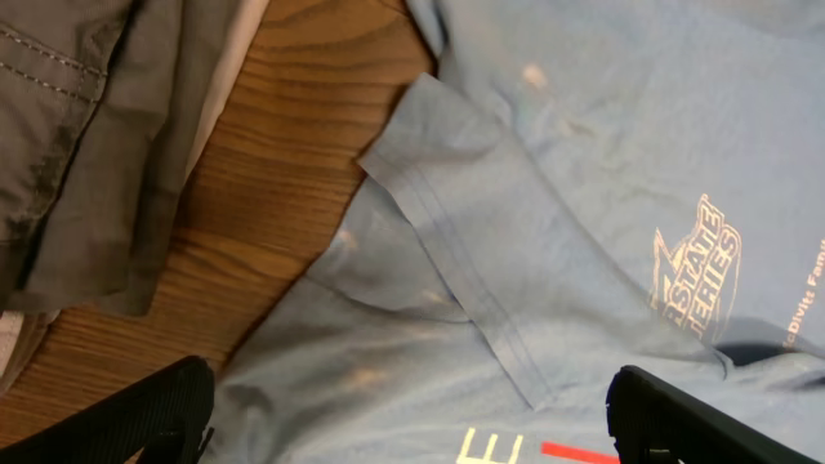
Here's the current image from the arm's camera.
the light blue T-shirt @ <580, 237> left-right relation to gripper:
right
the grey garment @ <93, 250> left-right relation to gripper:
left
wrist image vertical delta from the gripper axis to the grey garment @ <93, 250> (cm):
1.0 up
jaw tips to the light blue T-shirt forward along the approach axis (cm):
12.3
